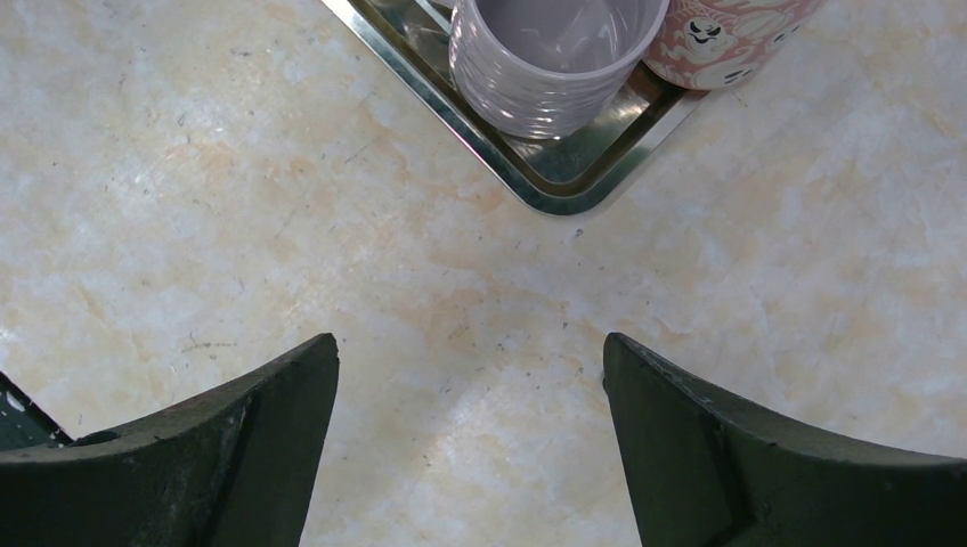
What's the left-right separation from the fingertips to the white patterned cup seen at x=545, y=54? Use cm.
right 4.1 centimeters
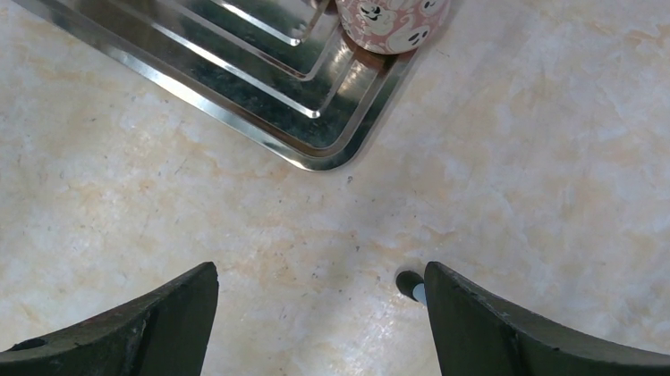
What's the left-right separation from the fingertips to the lilac mug? Use cm.
right 4.4 centimeters
